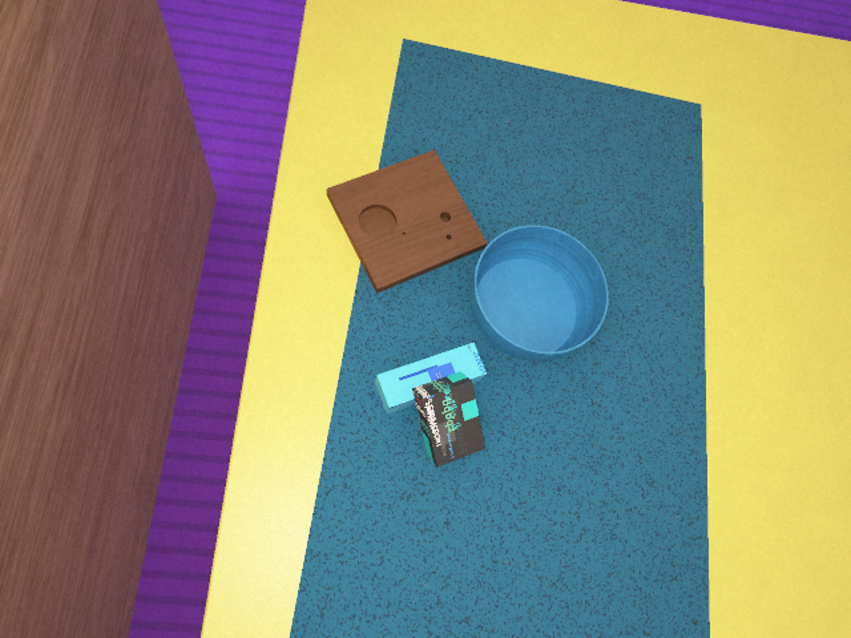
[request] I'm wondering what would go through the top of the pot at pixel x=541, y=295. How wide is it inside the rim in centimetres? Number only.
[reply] 13.3
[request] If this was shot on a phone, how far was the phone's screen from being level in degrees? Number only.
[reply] 21
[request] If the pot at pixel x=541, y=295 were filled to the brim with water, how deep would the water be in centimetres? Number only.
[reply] 5.5
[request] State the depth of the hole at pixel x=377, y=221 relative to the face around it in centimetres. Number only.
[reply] 0.8
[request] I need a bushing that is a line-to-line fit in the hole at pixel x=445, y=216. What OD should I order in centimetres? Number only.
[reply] 1.2
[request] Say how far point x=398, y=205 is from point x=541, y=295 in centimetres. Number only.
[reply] 18.4
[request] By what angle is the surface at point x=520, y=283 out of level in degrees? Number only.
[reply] 0
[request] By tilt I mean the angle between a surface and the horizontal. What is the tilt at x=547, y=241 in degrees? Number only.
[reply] 84
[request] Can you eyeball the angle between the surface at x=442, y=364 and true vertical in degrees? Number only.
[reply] 90
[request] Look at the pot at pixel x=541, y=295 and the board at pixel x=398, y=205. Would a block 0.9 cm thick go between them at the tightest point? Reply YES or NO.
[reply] YES
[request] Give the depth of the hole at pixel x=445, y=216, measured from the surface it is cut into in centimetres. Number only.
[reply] 1.2
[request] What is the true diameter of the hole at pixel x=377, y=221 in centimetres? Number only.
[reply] 4.1
